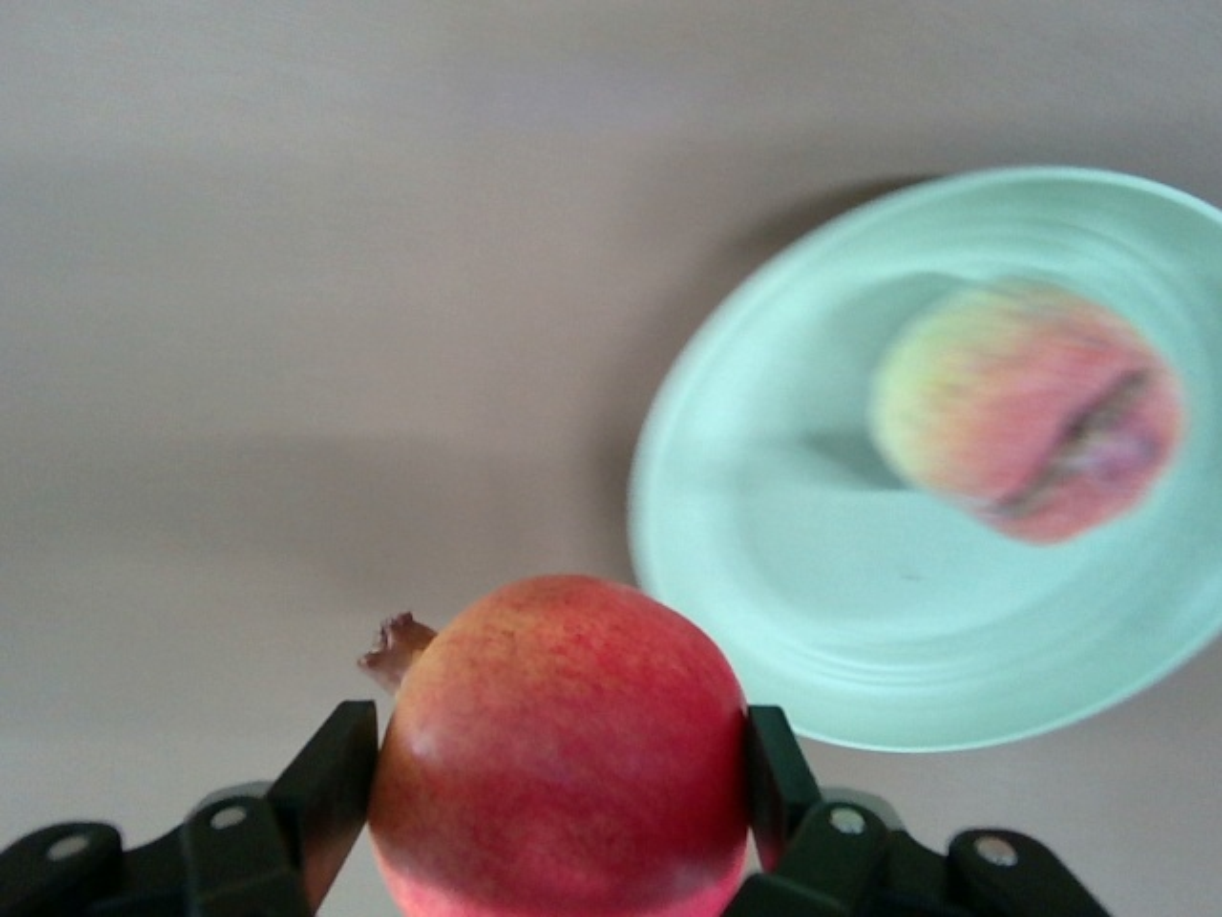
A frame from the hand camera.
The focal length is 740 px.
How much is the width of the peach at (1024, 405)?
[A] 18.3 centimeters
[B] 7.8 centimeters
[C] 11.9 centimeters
[B]
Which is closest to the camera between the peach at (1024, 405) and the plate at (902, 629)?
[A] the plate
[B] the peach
[B]
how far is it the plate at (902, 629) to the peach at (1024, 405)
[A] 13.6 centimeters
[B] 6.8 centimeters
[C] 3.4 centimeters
[A]
